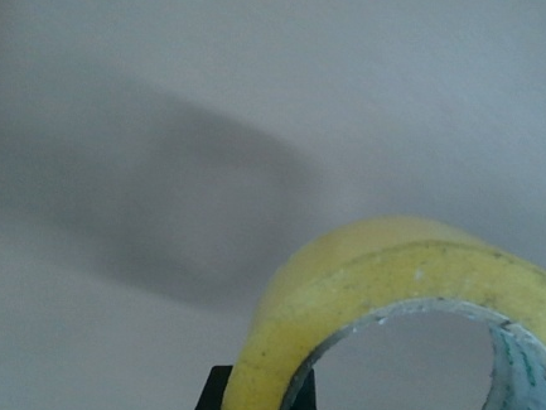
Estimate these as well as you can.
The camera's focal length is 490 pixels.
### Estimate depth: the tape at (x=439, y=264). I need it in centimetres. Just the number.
11.7

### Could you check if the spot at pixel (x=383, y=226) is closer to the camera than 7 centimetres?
No.

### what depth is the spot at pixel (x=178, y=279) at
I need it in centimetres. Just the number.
30.8

